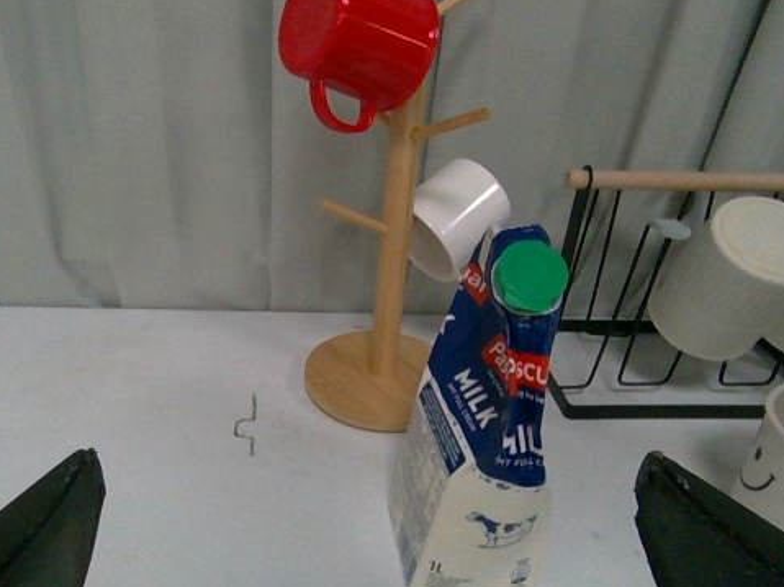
If the green cap at column 529, row 268 drifted to the left in the image, would it gain clearance from the cup?
No.

Sliding a ruler held flat across the picture from its bottom edge upward, which of the cup or the green cap at column 529, row 268 does the ruler reach first?
The green cap.

If this photo were flipped vertically, would the green cap at column 529, row 268 appear on the right or left side of the gripper?
Right.

